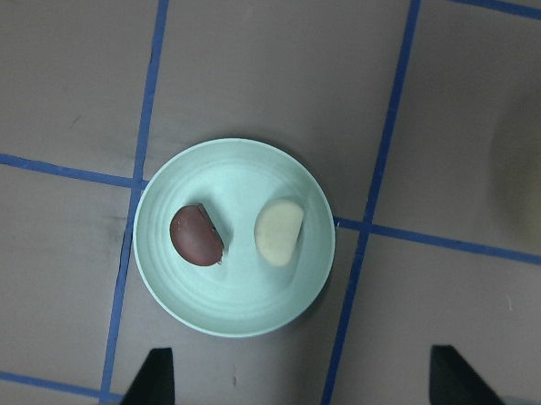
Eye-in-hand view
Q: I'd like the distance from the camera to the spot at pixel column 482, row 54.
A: approximately 41.8cm
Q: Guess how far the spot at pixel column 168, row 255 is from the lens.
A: approximately 43.7cm
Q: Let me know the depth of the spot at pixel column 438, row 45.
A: approximately 41.7cm
